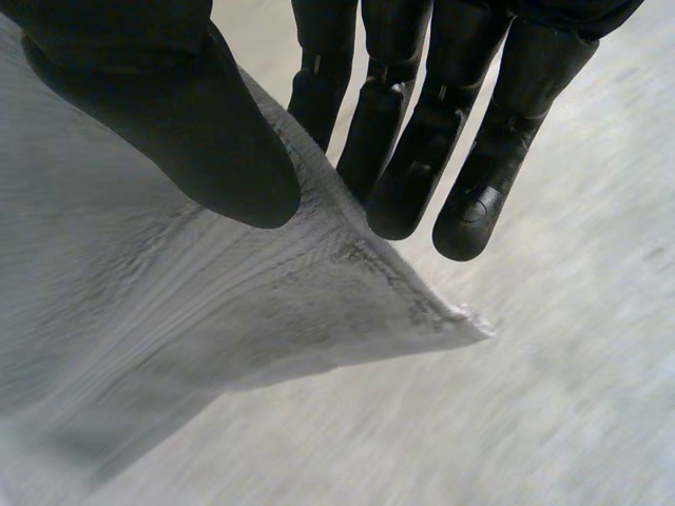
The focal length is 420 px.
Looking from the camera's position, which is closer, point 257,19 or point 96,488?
point 96,488

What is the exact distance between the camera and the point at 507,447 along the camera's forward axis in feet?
1.726

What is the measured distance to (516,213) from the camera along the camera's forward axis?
0.616 meters

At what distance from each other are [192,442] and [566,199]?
62.4 cm

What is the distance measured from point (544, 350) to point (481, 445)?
0.154 metres

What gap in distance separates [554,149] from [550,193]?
7.6cm

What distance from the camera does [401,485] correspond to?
51.0 cm

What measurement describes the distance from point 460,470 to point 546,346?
0.202 m

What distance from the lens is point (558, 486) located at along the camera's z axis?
51.4cm

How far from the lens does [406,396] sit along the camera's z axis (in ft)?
1.772

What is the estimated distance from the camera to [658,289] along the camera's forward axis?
0.585 meters

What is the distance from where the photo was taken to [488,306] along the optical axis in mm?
577

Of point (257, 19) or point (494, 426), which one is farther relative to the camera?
point (257, 19)

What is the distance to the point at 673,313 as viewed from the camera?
1.890 feet

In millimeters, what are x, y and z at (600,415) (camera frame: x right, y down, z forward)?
(350, 218, 539)

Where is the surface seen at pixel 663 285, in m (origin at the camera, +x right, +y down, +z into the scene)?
(0.471, 0.051, 0.587)

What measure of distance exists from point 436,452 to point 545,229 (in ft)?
1.151

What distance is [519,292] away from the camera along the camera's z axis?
583 millimetres

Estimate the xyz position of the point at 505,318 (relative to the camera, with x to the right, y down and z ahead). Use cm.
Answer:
(23.7, 9.6, 57.2)

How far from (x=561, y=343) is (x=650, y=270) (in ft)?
0.578
